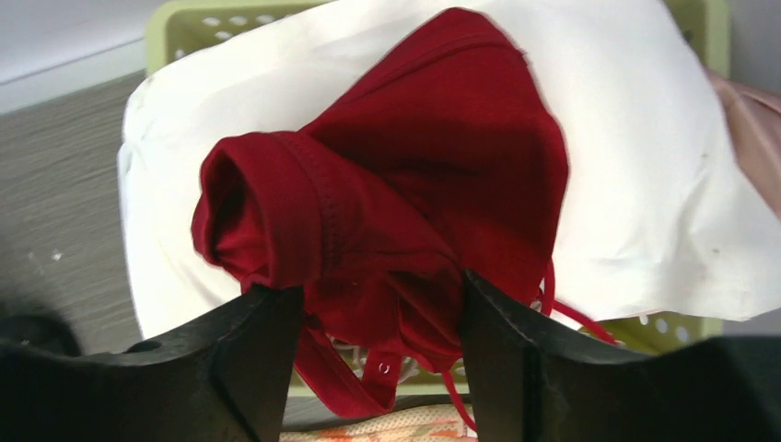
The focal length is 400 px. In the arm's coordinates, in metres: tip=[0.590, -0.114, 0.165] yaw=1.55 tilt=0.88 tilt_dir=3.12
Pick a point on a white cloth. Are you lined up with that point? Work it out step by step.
White cloth: at (668, 243)
Where the gripper would land if lowered straight down: (377, 274)
Error right in the picture ≈ 0.123 m
Error up in the picture ≈ 0.011 m
Picture right, in the arm's axes = (cos(yaw), sin(yaw)) = (cos(1.55), sin(1.55)) = (0.021, 1.000)
Picture up, in the arm's axes = (-sin(yaw), cos(yaw)) = (-1.000, 0.021)
Move = error right × picture right + error up × picture up = 0.123 × (0.021, 1.000) + 0.011 × (-1.000, 0.021) = (-0.008, 0.123) m
Goal = tip + move = (0.590, -0.114) + (-0.008, 0.123) = (0.582, 0.009) m
Distance to move = √((-0.008)² + 0.123²) = 0.123 m
Lined up (within 0.02 m)? 0.123 ≥ 0.02, so no
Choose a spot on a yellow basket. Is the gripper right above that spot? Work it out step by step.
Yellow basket: at (191, 25)
Where the gripper would land if lowered straight down: (377, 274)
Error right in the picture ≈ -0.102 m
Error up in the picture ≈ 0.127 m
Picture right, in the arm's axes = (cos(yaw), sin(yaw)) = (cos(1.55), sin(1.55)) = (0.021, 1.000)
Picture up, in the arm's axes = (-sin(yaw), cos(yaw)) = (-1.000, 0.021)
Move = error right × picture right + error up × picture up = -0.102 × (0.021, 1.000) + 0.127 × (-1.000, 0.021) = (-0.129, -0.099) m
Goal = tip + move = (0.590, -0.114) + (-0.129, -0.099) = (0.461, -0.213) m
Distance to move = √((-0.129)² + (-0.099)²) = 0.163 m
Lined up (within 0.02 m)? 0.163 ≥ 0.02, so no
